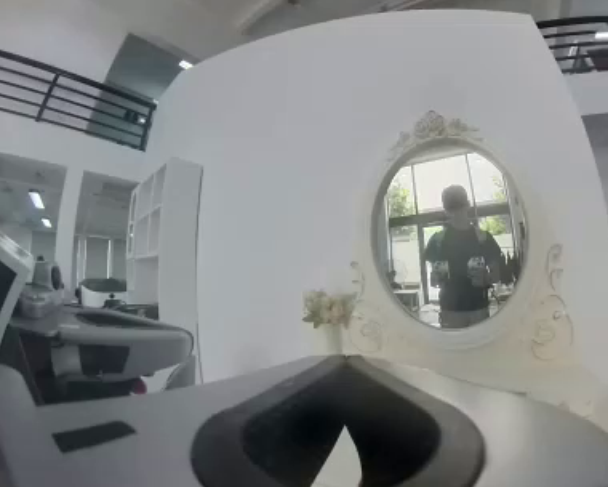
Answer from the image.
**Question:** Camera-to-surface at 340,32 range?
**Answer:** Looks like 95 cm.

**Question:** In this picture, how far from the camera is the surface at 258,175?
**Answer:** 120 cm or so.

**Question:** what is the distance from camera to the surface at 167,287 minus the distance to the surface at 279,63
**Answer:** By about 24 cm.

**Question:** Which lies at a shorter distance from the camera: the surface at 156,76 or the surface at 284,128?
**Answer:** The surface at 284,128 is nearer the lens.

**Question:** What depth would a depth sensor at the camera report for the surface at 204,74?
**Answer:** Its depth is about 202 cm.

**Question:** How far is it from the surface at 167,287 over to the surface at 156,76?
**Answer:** I get 403 cm.

**Question:** I'd like to know the distance between the surface at 284,128 and the surface at 204,74.
**Answer:** roughly 166 cm

**Question:** Checking: how far is the surface at 279,63 from the surface at 258,175?
**Answer:** 70 cm or so.

